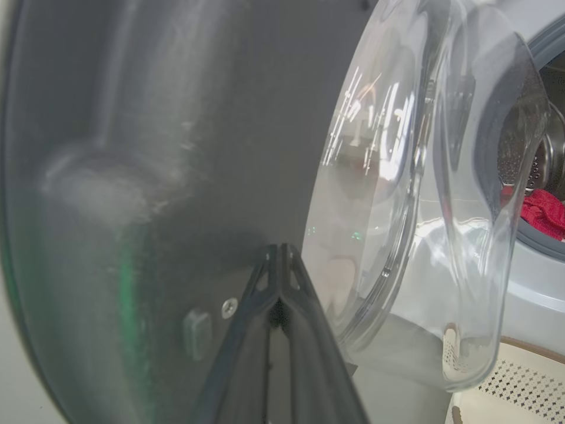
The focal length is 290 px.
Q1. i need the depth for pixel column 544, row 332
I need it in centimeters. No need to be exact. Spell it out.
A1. Forty-four centimetres.

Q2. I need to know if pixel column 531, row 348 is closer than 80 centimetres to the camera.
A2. Yes.

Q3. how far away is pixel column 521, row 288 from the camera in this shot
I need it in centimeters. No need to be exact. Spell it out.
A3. Forty-five centimetres.

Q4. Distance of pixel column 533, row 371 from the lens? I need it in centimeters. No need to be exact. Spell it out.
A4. Forty-seven centimetres.

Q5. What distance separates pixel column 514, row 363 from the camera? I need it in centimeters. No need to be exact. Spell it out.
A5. Forty-eight centimetres.

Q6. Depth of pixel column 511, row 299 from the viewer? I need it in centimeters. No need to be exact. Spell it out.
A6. Forty-five centimetres.

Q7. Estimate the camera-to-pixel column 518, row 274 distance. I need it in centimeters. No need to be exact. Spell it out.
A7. Forty-five centimetres.

